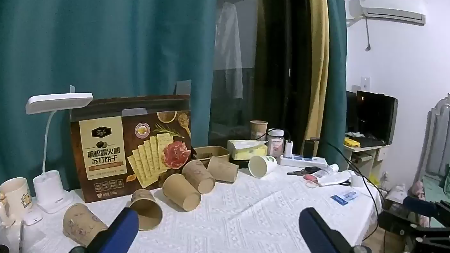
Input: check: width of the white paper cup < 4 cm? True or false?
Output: False
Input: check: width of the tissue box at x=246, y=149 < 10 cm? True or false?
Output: True
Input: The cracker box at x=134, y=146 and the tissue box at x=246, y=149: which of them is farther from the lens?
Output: The tissue box
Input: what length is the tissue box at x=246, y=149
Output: Approximately 14.5 cm
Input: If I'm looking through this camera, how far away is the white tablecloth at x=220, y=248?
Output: Approximately 33.9 cm
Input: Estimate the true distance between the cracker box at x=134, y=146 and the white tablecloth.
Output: Approximately 33.1 cm
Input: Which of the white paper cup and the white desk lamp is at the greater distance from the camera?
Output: The white paper cup
